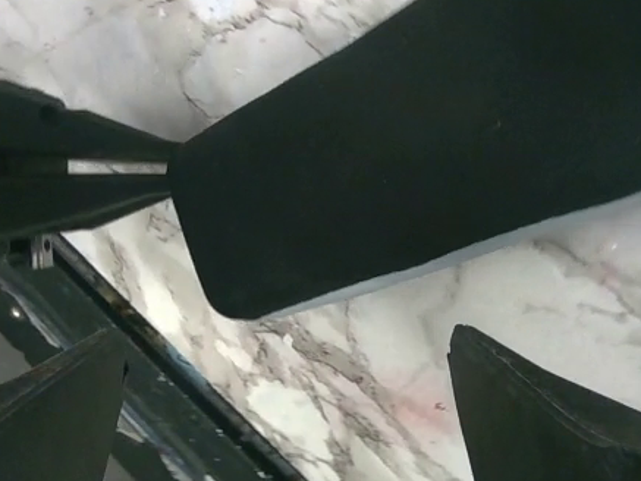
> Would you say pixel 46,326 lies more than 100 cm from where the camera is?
No
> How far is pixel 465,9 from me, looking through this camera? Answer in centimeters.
Pixel 465,9 appears at a camera distance of 15.4 cm.
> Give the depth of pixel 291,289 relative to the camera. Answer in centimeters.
The depth of pixel 291,289 is 19.6 cm.
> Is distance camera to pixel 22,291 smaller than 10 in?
No
